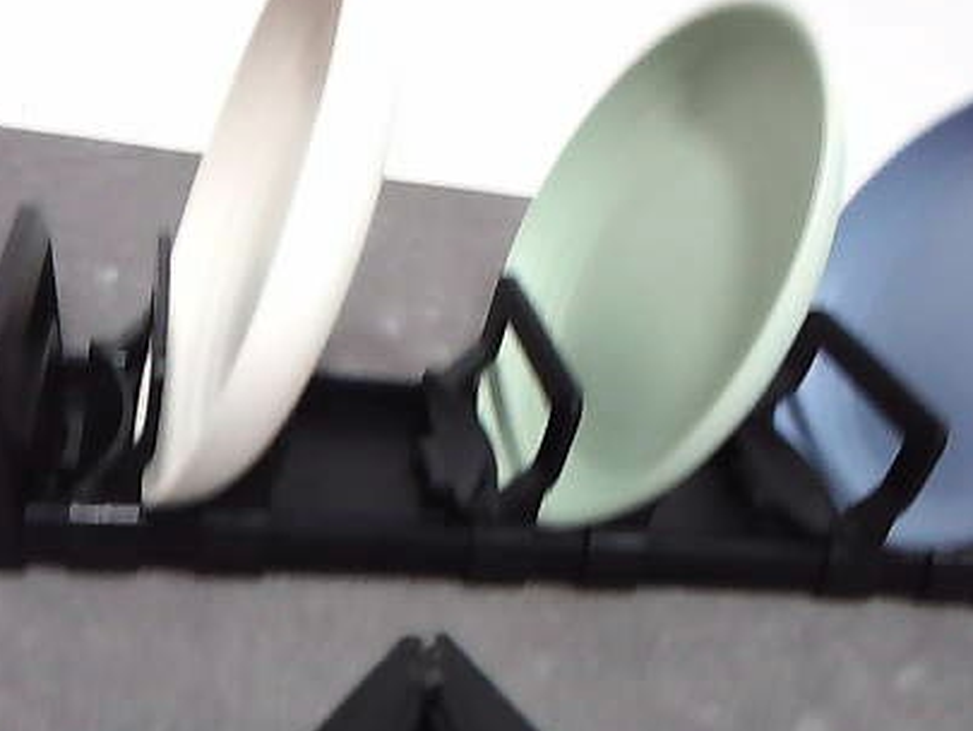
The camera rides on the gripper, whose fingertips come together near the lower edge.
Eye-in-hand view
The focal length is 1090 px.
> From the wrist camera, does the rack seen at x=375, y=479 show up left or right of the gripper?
left
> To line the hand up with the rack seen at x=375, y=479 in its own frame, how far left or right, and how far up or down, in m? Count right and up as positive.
(-0.021, -0.094)
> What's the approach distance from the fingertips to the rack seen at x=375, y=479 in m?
0.303
